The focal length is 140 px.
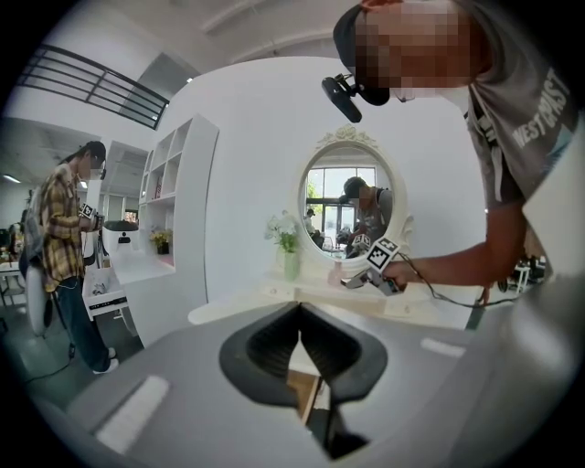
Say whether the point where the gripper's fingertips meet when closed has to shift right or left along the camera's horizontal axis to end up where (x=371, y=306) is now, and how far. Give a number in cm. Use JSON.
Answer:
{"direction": "right", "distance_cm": 31.1}

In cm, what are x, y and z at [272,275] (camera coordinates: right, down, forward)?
(-11.6, 20.9, 66.6)

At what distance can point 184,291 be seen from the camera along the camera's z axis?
0.789m

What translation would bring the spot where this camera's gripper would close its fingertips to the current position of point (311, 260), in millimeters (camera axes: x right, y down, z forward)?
(67, 77, 562)

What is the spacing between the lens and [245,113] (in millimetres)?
862

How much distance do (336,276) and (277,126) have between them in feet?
3.105

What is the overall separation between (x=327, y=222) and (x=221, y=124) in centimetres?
126.6

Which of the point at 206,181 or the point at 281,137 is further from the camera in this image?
the point at 206,181

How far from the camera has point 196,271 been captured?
2.973 feet

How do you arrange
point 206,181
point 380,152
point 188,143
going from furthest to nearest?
1. point 206,181
2. point 188,143
3. point 380,152

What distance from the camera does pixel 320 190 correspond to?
0.695 m

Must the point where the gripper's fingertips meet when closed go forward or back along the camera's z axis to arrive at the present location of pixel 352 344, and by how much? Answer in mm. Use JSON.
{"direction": "back", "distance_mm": 59}

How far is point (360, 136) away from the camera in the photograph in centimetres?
56.9

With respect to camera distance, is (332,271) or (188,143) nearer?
(332,271)

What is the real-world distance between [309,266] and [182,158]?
1099 mm

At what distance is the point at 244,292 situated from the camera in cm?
64.0

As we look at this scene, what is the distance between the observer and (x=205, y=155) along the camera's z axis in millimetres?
893

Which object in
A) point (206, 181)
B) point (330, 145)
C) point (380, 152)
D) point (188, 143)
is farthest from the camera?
point (206, 181)

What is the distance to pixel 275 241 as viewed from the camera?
1.803 feet

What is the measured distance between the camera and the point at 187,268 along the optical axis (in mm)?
832

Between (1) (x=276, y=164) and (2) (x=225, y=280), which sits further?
(2) (x=225, y=280)

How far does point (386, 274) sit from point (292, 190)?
0.555 meters

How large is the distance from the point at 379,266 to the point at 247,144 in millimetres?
1043

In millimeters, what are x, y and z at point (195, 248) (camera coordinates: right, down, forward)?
(-754, 107, 896)

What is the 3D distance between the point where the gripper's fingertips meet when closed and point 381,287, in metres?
0.372

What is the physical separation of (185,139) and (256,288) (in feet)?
4.582

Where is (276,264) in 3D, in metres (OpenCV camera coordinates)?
(-0.107, 0.169, 0.739)
